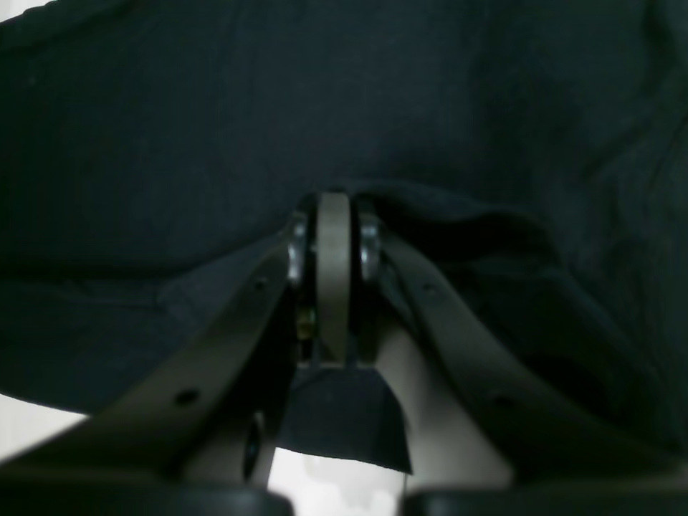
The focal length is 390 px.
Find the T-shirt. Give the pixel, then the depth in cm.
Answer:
(170, 130), 28.0 cm

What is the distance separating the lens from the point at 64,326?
10.95 inches

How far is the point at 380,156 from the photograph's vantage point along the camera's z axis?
201mm

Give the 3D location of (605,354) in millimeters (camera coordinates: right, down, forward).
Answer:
(98, 36, 147)

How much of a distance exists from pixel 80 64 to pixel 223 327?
14.61 inches

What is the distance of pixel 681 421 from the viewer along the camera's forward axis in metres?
0.137

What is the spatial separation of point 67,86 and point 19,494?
0.401m

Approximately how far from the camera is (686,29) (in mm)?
161

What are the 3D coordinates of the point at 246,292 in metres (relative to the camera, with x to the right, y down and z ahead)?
(-0.021, 0.007, 0.083)

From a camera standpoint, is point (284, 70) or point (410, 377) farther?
point (284, 70)

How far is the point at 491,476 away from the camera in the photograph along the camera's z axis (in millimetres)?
50

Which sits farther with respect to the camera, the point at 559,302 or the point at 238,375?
the point at 559,302

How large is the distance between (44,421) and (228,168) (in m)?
0.231

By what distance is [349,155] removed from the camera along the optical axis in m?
0.209

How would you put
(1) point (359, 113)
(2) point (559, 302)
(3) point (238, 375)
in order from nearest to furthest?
(3) point (238, 375) < (2) point (559, 302) < (1) point (359, 113)

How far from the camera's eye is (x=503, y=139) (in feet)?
0.580

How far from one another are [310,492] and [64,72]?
386mm

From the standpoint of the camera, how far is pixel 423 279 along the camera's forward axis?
8.4 centimetres
